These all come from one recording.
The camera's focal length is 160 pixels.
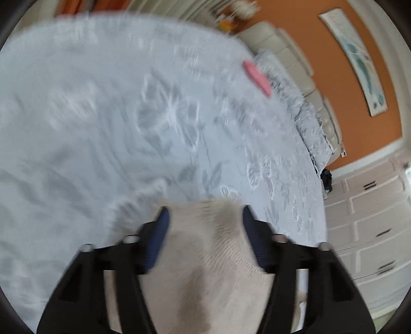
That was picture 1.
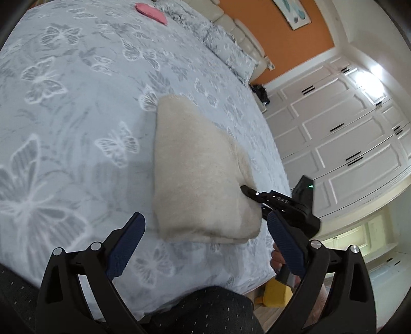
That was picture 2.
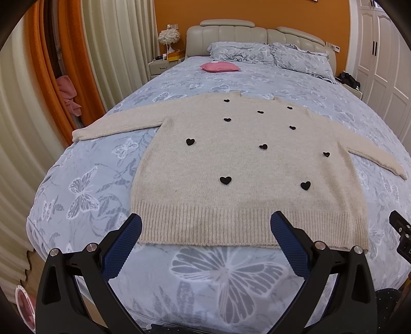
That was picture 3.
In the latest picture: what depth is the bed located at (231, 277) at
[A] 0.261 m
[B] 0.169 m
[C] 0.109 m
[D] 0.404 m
[B] 0.169 m
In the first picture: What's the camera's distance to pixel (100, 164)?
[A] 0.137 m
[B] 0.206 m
[A] 0.137 m
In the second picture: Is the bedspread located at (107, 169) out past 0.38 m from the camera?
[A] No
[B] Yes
[A] No
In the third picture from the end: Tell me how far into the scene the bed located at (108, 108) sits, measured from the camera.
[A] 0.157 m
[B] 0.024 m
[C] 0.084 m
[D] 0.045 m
[A] 0.157 m
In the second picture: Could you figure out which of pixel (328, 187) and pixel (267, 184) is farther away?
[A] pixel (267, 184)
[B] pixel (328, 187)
[B] pixel (328, 187)
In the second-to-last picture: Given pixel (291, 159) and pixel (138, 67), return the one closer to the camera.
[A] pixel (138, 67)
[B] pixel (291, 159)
[A] pixel (138, 67)
